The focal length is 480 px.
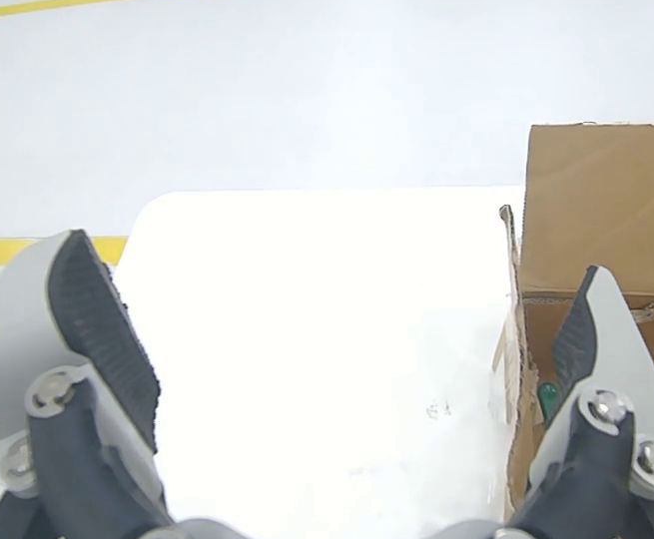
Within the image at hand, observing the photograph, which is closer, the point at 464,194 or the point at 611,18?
the point at 464,194

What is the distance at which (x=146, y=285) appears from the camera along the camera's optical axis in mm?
601

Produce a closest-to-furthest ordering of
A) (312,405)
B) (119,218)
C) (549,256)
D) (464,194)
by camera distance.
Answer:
1. (549,256)
2. (312,405)
3. (464,194)
4. (119,218)

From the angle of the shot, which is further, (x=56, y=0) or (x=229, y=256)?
(x=56, y=0)

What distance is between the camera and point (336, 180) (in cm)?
143.6

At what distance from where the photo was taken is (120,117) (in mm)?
1741

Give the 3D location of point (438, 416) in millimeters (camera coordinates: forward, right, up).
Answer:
(469, 110, -144)

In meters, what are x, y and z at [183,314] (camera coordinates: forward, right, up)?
(0.572, -0.170, -0.054)

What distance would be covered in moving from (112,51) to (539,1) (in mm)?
1731

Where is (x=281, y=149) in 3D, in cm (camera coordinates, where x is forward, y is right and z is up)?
(153.7, -14.8, 38.9)

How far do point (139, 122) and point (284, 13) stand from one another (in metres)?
0.750

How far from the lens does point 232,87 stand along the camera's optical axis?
1722 millimetres

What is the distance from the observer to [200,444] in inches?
19.44

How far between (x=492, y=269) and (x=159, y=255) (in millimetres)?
414

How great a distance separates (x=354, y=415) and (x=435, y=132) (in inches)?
46.58

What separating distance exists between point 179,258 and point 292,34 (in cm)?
151.6

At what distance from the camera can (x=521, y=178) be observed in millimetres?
1334

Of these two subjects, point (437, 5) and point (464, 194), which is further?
point (437, 5)

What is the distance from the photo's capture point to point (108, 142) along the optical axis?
1686 millimetres

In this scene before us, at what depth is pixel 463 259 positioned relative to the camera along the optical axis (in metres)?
0.547

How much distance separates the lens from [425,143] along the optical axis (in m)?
1.450

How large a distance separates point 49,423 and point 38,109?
2.177m

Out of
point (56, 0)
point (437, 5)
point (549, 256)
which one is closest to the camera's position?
point (549, 256)
